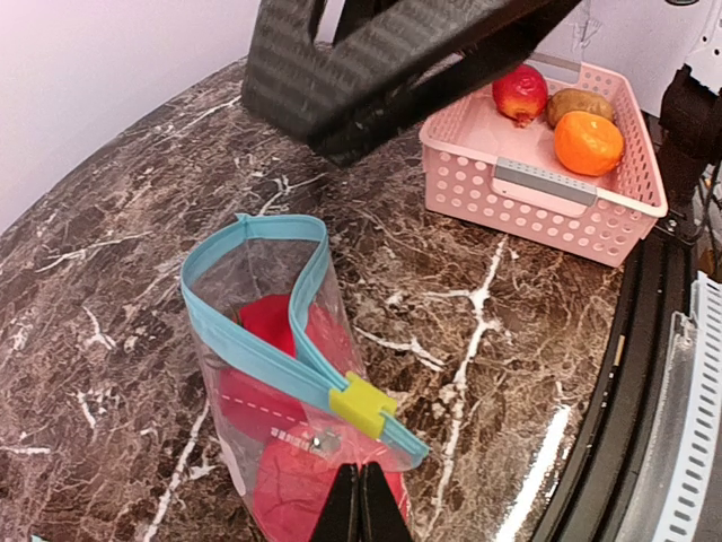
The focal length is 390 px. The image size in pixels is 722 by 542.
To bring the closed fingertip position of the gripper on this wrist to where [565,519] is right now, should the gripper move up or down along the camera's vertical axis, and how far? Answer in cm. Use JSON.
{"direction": "down", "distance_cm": 10.2}

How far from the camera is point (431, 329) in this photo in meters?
0.279

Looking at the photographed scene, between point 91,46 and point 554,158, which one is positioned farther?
point 91,46

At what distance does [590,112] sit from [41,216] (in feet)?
2.402

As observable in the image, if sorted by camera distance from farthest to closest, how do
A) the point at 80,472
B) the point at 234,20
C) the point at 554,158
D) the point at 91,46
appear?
the point at 234,20 → the point at 91,46 → the point at 554,158 → the point at 80,472

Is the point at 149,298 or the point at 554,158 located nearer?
the point at 149,298

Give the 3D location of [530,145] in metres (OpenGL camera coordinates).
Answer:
(0.211, 0.150, -0.406)

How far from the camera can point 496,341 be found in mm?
268

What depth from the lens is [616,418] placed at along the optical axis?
0.715 ft

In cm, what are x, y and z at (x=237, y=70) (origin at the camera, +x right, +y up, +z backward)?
(-20.7, 36.7, -61.8)

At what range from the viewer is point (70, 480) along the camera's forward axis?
215mm

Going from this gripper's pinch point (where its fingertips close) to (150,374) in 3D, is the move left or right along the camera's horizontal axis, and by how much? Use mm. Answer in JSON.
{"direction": "left", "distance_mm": 161}

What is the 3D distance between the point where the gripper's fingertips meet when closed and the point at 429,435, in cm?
15.6

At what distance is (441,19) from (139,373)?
0.312 meters

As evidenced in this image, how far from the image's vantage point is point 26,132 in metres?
0.411

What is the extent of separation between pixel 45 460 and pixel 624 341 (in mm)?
482

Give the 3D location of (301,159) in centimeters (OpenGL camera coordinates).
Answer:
(-5.5, 12.6, -41.8)

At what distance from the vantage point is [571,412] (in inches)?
8.94

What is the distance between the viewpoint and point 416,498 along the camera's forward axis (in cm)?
20.7

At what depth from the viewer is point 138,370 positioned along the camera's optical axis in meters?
0.273

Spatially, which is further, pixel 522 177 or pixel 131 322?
pixel 131 322

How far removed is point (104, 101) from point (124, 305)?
16.31 inches

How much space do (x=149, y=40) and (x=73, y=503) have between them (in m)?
0.665

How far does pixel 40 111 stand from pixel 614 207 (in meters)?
0.718

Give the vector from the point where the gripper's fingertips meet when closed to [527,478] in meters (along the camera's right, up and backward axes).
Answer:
(0.110, -0.077, -0.113)

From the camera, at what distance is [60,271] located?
349 millimetres

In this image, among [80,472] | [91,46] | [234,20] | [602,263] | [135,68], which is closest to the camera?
[80,472]
